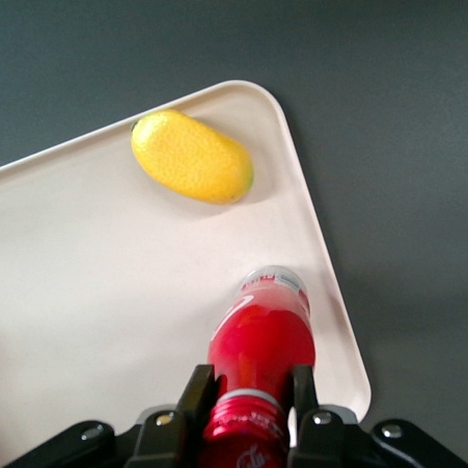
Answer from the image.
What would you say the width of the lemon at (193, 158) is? Roughly 4.6 cm
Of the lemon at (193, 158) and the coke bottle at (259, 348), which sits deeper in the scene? The lemon
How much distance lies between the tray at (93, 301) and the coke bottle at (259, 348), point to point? Roughly 20.5 cm
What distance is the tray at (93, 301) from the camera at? Roughly 30.8 cm
